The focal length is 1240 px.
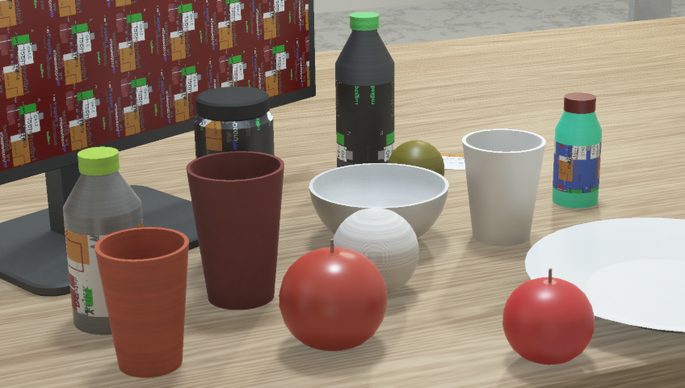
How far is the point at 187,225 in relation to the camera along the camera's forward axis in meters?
1.135

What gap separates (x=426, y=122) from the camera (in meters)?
1.485

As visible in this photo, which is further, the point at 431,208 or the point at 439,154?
the point at 439,154

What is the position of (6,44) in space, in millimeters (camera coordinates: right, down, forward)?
(-274, -122, 1015)

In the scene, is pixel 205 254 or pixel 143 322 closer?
pixel 143 322

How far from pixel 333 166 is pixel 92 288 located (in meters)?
0.448

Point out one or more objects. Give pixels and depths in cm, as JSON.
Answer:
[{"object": "bottle", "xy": [364, 95], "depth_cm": 126.3}]

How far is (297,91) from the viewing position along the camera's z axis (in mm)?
1280

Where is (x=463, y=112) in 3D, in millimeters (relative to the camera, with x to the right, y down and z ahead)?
(148, -100, 1524)

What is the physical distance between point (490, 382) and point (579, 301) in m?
0.084

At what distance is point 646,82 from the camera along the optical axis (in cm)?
165.5

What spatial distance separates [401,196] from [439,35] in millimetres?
4174

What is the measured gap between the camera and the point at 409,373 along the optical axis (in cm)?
87.7

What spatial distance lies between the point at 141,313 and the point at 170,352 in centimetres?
4.1

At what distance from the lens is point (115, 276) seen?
84.6 centimetres

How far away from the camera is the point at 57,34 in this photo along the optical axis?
104.9 centimetres

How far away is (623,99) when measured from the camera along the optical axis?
1.570 meters

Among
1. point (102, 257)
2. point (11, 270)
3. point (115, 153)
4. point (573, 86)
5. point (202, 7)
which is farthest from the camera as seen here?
point (573, 86)
